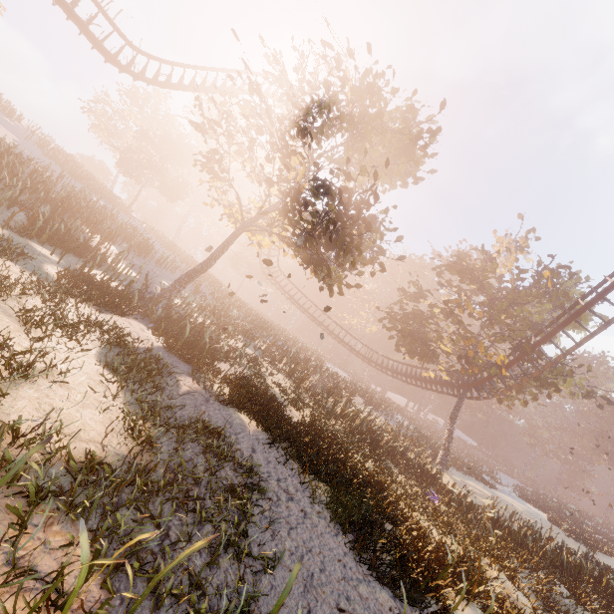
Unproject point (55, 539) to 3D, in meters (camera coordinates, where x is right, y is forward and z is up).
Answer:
(-2.44, 3.09, -2.26)

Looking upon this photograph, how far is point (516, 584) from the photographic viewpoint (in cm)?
1004

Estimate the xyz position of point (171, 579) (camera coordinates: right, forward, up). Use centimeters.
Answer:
(-131, 309, -265)

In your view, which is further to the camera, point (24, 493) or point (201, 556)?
point (201, 556)

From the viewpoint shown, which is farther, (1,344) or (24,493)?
(1,344)

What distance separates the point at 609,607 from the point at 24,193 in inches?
1219

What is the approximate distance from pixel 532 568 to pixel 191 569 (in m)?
14.8

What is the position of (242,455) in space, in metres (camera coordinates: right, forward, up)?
(-1.44, 7.14, -3.32)

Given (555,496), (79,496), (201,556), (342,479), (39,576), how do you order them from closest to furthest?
(39,576), (79,496), (201,556), (342,479), (555,496)

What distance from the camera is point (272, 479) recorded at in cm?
692

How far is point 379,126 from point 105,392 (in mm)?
15303

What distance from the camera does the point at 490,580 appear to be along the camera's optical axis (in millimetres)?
9907

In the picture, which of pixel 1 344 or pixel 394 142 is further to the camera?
pixel 394 142

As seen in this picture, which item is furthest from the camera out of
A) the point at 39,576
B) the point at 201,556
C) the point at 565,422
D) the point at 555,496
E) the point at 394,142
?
the point at 565,422

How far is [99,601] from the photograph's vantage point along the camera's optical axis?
2829mm

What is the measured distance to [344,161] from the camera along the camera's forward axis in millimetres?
15733

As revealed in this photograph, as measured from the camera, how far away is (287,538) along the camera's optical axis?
5315 millimetres

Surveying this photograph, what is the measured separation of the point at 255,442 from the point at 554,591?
42.6 feet

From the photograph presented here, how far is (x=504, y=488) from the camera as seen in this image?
38.6m

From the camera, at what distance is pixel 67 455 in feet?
13.6

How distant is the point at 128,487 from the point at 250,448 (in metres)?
3.77

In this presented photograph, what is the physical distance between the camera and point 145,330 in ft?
35.3

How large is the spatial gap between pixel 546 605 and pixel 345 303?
54721mm
